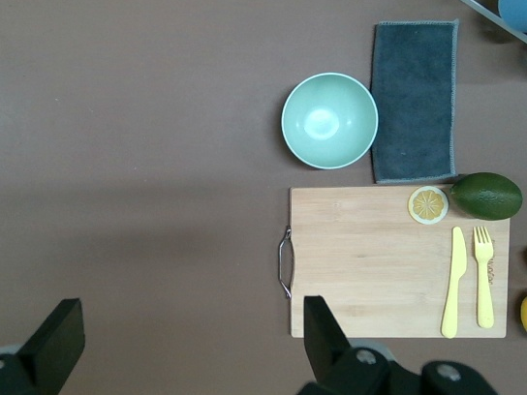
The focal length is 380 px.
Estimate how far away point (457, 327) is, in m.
0.574
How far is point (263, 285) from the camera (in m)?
0.590
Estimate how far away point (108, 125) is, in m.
0.582
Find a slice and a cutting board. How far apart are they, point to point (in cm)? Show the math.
Slice: at (428, 205), depth ≈ 56.1 cm
Cutting board: at (377, 263), depth ≈ 57.2 cm
Offset in the image plane ≈ 11.6 cm
Depth offset = 57.2 - 56.1 = 1.1 cm
Distance = √(offset in the image plane² + depth offset²) = √(11.6² + 1.1²) = 11.7 cm
